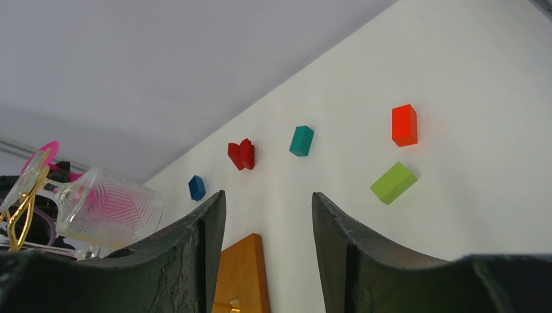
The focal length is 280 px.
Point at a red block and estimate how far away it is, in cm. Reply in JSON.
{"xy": [403, 113], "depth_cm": 37.8}
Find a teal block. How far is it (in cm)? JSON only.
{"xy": [303, 135], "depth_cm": 50.1}
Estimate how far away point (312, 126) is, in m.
0.529
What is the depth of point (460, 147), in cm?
33.5
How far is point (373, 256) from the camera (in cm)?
6.9
